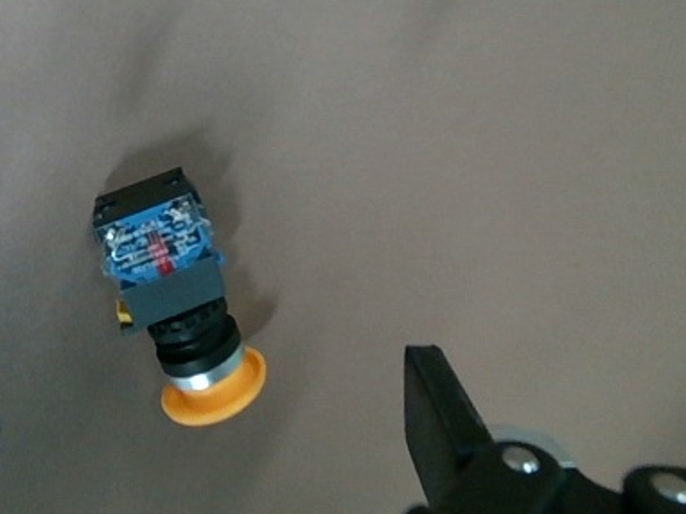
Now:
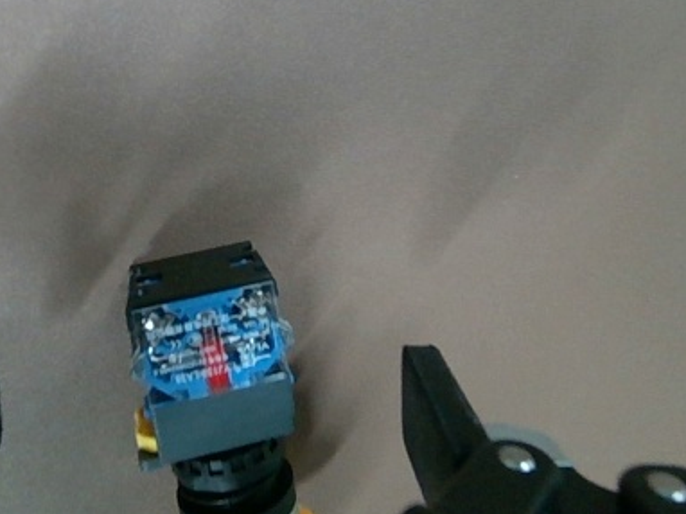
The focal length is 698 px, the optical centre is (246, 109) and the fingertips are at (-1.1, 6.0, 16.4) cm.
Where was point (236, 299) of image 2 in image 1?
[167, 209]
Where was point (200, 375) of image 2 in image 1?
[151, 265]
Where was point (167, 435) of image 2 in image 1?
[137, 310]
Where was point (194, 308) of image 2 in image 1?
[139, 220]
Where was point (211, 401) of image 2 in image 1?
[162, 282]
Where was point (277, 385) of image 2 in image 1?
[208, 265]
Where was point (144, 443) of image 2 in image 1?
[122, 317]
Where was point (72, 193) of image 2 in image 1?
[43, 156]
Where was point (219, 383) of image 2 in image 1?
[166, 269]
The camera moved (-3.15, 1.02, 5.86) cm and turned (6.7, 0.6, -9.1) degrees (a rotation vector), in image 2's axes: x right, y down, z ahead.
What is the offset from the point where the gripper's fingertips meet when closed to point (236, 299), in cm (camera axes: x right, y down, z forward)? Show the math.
Match in image 1: (167, 209)
Lens distortion: small
Corrected for the turn = (167, 209) rotated by (-6.7, -0.6, 9.1) degrees = (136, 279)
Disparity in x = 136 − 236 = -100 px
Pixels from centre = 136 − 246 = -110 px
Depth = (focal length × move right − pixels from centre × move ahead) / disparity = (698 × (-3.15) − (-110) × 5.86) / (-100) = (-2198.7 − (-644.6)) / (-100) = -1554.1 / (-100) = 15.5 cm
Right of the camera = (x − centre x) × depth / focal length = (236 − 246) × 15.5 / 698 = -0.2 cm
Down from the camera = (y − centre y) × depth / focal length = (299 − 109) × 15.5 / 698 = 4.2 cm
From the fingertips = (right, down, depth) − fingertips = (-0.2, 4.2, 15.5) − (-1.1, 6.0, 16.4) = (0.9, -1.8, -0.9) cm
Would the fingertips close on that exact spot? maybe
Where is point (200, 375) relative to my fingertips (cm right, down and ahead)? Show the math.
Match in image 1: (151, 265)
Lens distortion: small
Corrected for the turn = (151, 265) rotated by (-6.7, -0.6, 9.1) degrees = (109, 335)
Disparity in x = 109 − 200 = -91 px
Pixels from centre = 109 − 246 = -137 px
Depth = (focal length × move right − pixels from centre × move ahead) / disparity = (698 × (-3.15) − (-137) × 5.86) / (-91) = (-2198.7 − (-802.82)) / (-91) = -1395.88 / (-91) = 15.3 cm
Right of the camera = (x − centre x) × depth / focal length = (200 − 246) × 15.3 / 698 = -1.0 cm
Down from the camera = (y − centre y) × depth / focal length = (375 − 109) × 15.3 / 698 = 5.8 cm
From the fingertips = (right, down, depth) − fingertips = (-1.0, 5.8, 15.3) − (-1.1, 6.0, 16.4) = (0.1, -0.2, -1.1) cm
Would the fingertips close on that exact spot? yes
